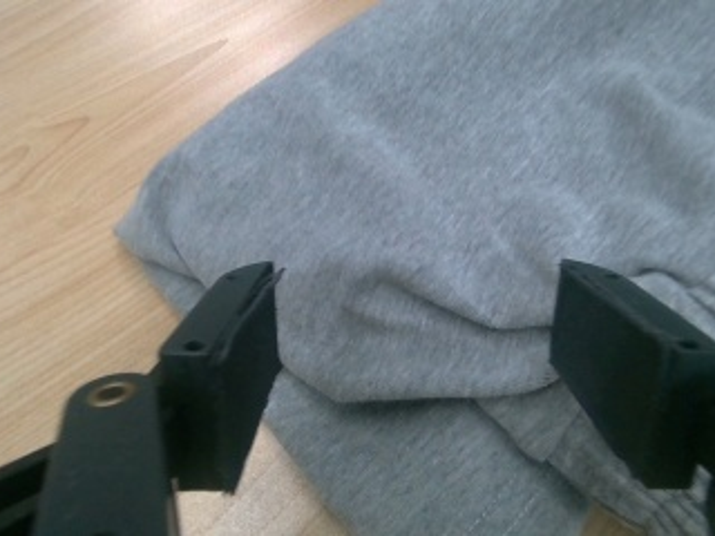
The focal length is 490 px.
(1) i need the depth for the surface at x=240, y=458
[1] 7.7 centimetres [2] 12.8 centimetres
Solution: 1
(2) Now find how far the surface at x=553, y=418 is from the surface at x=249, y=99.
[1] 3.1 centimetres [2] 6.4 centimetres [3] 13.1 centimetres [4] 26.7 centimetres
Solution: 3
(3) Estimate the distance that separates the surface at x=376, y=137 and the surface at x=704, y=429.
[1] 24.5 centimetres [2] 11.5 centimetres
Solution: 2
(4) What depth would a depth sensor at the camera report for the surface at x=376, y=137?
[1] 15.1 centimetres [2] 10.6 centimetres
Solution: 1
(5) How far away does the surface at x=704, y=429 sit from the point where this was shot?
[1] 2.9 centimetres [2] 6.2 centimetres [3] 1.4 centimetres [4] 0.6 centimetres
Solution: 2
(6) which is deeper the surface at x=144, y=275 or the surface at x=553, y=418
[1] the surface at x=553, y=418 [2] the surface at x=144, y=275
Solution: 2
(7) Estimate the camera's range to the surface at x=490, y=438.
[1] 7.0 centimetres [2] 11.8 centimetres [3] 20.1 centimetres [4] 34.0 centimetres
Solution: 2
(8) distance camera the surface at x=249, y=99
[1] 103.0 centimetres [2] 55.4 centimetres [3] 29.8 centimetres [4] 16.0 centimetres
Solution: 4
